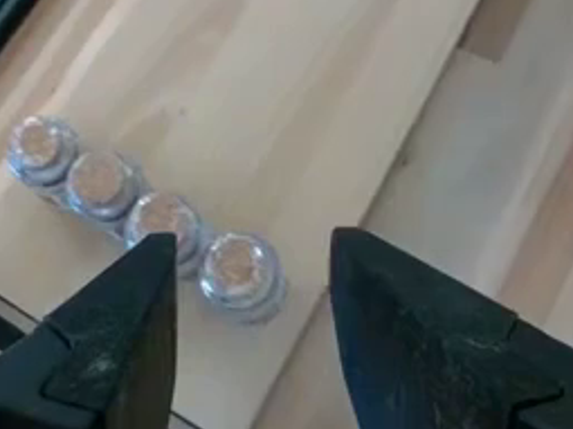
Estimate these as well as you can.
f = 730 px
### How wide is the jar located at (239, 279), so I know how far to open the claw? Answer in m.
0.04 m.

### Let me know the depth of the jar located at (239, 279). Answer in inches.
14 in.

